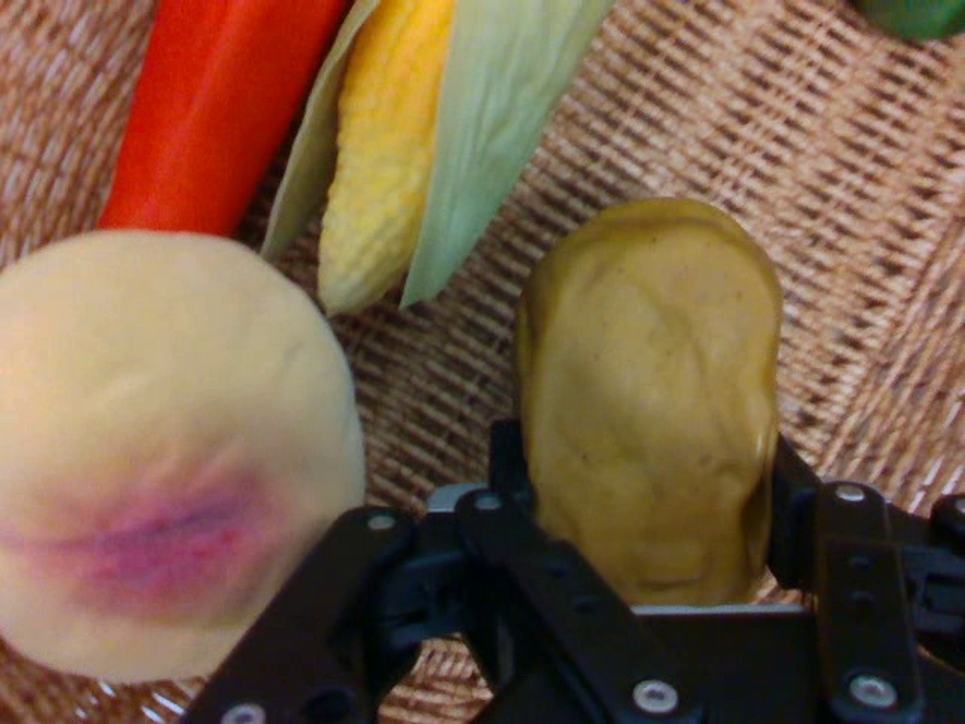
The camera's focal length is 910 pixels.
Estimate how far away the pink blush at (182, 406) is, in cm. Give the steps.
Physical size ~ 7.5 cm
Opposite edges: (182, 236), (182, 677)
Size in the image = 677 - 236 = 441 px
Distance = focal length * physical size / size in the image = 910 * 7.5 / 441 = 15.5 cm
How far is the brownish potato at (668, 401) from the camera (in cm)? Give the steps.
Physical size ~ 4.8 cm
Opposite edges: (518, 397), (776, 404)
Size in the image = sqrt((776 - 518)**2 + (404 - 397)**2) = 258 px
Distance = focal length * physical size / size in the image = 910 * 4.8 / 258 = 16.9 cm
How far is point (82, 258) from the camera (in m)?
0.15
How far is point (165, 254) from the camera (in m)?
0.15
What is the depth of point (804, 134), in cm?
23.7
